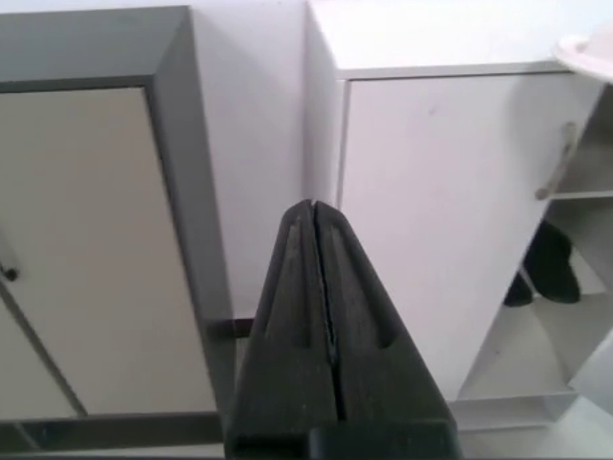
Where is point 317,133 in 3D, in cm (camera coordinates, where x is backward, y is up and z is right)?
(-56.5, 12.5, 1.3)

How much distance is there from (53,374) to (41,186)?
37.3 centimetres

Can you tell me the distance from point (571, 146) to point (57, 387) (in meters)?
0.80

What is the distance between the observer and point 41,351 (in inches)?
24.80

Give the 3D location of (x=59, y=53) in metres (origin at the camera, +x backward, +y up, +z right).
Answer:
(-0.443, 0.187, -0.263)

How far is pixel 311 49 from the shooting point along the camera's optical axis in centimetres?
58.4

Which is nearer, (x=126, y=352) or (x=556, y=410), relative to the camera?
(x=126, y=352)

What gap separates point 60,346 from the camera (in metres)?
0.63

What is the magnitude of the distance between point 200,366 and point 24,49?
1.630 feet

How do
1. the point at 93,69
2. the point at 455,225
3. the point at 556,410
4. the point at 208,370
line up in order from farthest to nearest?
the point at 556,410 > the point at 208,370 > the point at 455,225 > the point at 93,69

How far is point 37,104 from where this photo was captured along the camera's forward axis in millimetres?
398

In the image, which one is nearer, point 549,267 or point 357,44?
point 357,44

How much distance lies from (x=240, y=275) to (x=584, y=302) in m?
0.66

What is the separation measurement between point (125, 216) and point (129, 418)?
471 millimetres

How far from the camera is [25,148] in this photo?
1.392ft

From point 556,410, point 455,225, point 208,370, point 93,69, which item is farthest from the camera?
point 556,410

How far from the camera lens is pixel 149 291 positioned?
0.57m

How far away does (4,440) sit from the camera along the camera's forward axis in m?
0.81

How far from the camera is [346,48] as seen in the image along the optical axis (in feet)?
1.47

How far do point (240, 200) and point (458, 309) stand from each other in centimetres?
42.1

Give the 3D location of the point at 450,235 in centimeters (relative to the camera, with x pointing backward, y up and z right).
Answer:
(-54.4, -0.7, 17.5)

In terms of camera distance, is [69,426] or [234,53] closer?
[234,53]

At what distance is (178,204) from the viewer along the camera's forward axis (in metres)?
0.49
